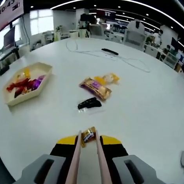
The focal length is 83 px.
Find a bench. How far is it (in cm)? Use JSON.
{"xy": [150, 98], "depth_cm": 21.5}
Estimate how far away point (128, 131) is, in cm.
15.0
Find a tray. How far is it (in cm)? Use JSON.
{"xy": [28, 83], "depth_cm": 20.4}
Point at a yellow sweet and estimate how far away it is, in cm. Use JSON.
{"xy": [110, 78], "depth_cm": 23.8}
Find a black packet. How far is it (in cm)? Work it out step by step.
Location: (89, 103)
Edges: (78, 104), (98, 101)
Apparent span = √((98 - 78)² + (104 - 101)²) = 20 px
Real span ≈ 4.7 cm
Depth = focal length × real span / apparent span = 83 × 4.7 / 20 = 19.5 cm
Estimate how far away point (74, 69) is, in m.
0.295
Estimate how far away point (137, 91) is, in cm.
23.2
